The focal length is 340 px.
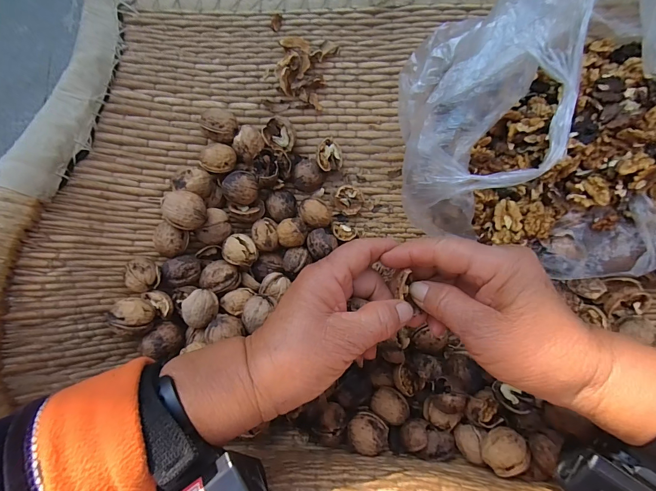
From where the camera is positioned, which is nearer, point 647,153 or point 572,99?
point 572,99

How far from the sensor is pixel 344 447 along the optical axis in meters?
0.30

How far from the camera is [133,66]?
334 millimetres

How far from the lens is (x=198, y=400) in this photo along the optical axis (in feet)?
0.58

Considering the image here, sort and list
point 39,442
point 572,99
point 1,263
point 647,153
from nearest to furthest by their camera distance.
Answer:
1. point 39,442
2. point 572,99
3. point 1,263
4. point 647,153

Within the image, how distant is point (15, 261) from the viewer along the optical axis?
0.25 meters

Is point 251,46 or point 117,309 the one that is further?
point 251,46

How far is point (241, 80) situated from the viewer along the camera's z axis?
353 mm

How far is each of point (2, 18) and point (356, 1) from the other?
1199 millimetres

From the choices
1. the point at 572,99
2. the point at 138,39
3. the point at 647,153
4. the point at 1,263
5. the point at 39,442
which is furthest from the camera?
the point at 138,39

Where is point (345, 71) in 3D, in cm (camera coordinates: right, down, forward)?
(1.8, -18.1, 35.2)

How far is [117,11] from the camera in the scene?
0.34 meters

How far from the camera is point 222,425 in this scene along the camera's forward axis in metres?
0.18

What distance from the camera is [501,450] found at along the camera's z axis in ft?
0.84

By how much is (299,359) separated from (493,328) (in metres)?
0.11

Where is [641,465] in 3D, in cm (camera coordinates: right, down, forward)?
(16.8, 11.8, 18.2)

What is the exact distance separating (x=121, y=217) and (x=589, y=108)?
16.77 inches

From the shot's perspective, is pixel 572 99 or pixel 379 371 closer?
pixel 572 99

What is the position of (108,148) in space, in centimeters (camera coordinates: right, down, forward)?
(-20.1, -8.9, 31.1)

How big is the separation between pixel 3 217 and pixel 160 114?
0.16 m

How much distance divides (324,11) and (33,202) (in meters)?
0.32

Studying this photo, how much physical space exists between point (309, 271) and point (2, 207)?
0.24 m

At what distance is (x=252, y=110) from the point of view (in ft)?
1.16
